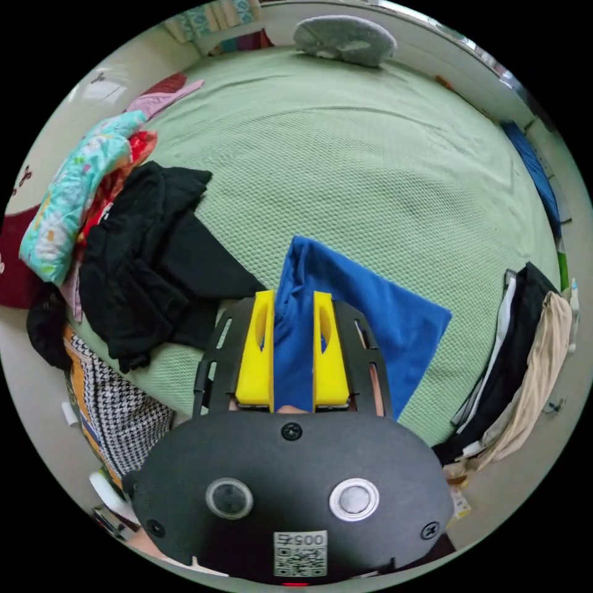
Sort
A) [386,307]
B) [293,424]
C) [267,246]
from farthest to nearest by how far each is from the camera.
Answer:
[267,246] → [386,307] → [293,424]

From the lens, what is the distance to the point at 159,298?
20.2 centimetres

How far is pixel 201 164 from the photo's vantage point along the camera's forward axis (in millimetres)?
225

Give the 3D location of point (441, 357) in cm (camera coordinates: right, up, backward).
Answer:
(21.6, -8.8, -19.6)

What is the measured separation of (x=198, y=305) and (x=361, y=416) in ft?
0.763

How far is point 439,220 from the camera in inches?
7.92

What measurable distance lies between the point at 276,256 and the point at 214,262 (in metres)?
0.084

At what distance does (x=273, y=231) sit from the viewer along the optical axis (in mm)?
215

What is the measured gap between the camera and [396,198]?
0.206m

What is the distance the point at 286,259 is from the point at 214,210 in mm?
139

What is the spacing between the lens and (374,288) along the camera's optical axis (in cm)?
18.8

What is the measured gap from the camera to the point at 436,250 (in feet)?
0.662

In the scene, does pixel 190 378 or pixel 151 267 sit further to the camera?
pixel 190 378

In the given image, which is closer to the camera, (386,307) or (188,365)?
(386,307)

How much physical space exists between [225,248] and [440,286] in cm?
31.2

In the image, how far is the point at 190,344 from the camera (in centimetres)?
22.6

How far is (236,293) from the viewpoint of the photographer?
0.204 meters

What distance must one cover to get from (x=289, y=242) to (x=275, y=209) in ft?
0.173

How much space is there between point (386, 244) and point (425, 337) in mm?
133

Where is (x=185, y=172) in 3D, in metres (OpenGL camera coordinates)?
(-0.198, 0.223, -0.215)

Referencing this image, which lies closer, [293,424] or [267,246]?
[293,424]

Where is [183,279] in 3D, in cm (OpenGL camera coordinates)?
(-15.4, 2.7, -20.1)

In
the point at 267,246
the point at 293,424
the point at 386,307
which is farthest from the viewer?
the point at 267,246
